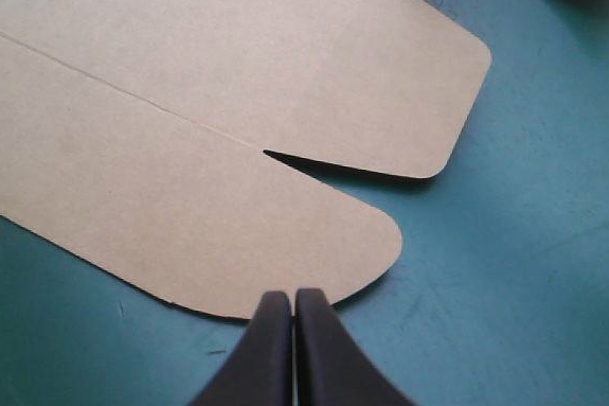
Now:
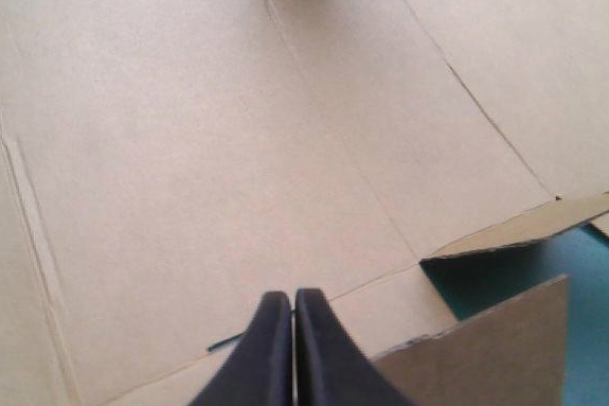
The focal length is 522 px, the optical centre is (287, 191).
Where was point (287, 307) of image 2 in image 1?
on the gripper
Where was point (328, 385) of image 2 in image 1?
on the gripper
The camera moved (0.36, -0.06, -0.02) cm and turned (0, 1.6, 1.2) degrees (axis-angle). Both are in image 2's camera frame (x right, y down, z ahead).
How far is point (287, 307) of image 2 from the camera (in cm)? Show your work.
In image 1: it moves with the camera, so can't triangulate
Depth by eye ≈ 10.5 cm
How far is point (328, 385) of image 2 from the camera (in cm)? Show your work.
In image 1: it moves with the camera, so can't triangulate
Depth by eye ≈ 7.8 cm
